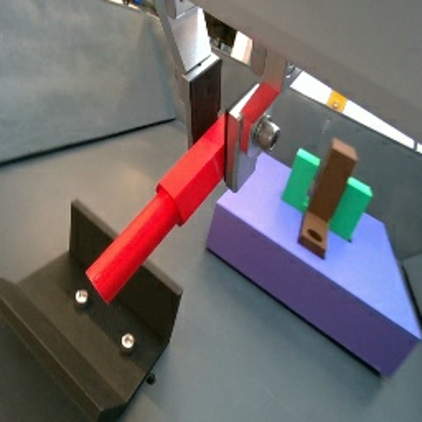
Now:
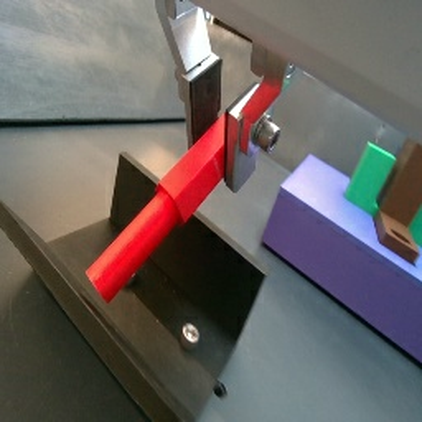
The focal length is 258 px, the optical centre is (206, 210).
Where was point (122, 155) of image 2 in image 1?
[73, 204]
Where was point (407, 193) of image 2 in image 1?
[326, 195]
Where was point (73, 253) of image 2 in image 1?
[38, 288]
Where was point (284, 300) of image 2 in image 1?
[218, 298]
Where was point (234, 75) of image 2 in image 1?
hidden
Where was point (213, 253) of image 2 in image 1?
[144, 279]
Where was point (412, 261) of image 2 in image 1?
[322, 255]
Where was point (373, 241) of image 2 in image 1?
[291, 242]
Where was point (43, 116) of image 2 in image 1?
[10, 155]
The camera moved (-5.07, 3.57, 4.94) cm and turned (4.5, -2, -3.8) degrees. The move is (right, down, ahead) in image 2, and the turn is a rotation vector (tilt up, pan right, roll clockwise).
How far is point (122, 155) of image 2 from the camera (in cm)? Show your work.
Same point in image 1: (73, 204)
Lens distortion: small, but non-square pixels can throw off triangulation
Depth by eye ≈ 18.4 cm
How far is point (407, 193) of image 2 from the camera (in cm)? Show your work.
Same point in image 1: (326, 195)
Lens distortion: small
With the camera's turn undone = (326, 195) rotated by (-4.5, 2, 3.8) degrees = (337, 224)
Disparity in x = 337 − 407 = -70 px
Pixels from centre = 337 − 206 = 131 px
Depth = (focal length × move right − pixels from centre × move ahead) ÷ disparity = (258 × (-5.07) − 131 × 4.94) ÷ (-70) = (-1308.06 − 647.14) ÷ (-70) = -1955.2 ÷ (-70) = 27.9 cm
